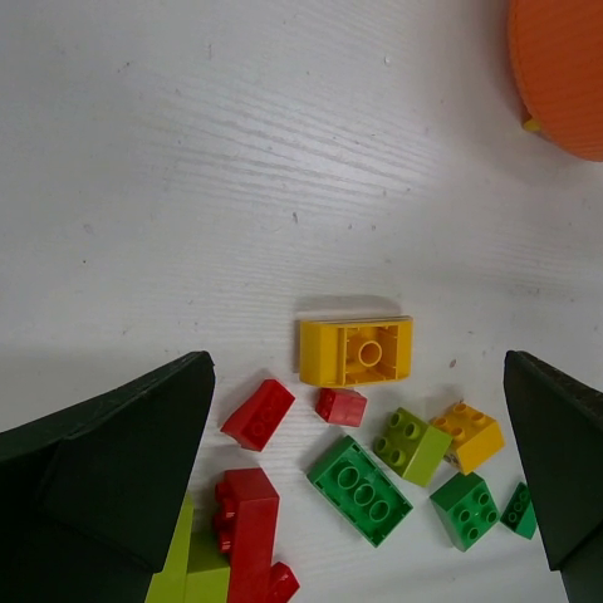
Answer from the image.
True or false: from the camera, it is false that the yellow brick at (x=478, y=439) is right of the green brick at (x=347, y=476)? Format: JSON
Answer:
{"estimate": "false"}
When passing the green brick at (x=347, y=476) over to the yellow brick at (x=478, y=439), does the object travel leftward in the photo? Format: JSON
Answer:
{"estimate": "no"}
